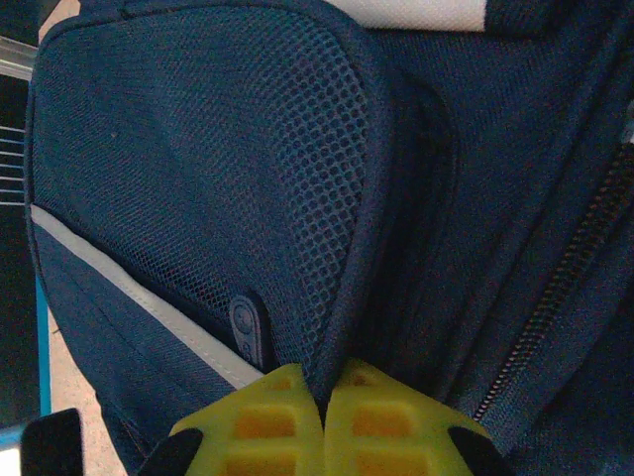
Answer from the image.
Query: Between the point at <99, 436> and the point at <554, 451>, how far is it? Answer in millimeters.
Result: 449 mm
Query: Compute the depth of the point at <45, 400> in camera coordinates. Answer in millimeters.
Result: 568 mm
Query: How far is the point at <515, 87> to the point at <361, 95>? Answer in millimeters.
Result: 34 mm
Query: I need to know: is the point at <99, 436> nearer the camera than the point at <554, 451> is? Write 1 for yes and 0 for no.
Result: 0
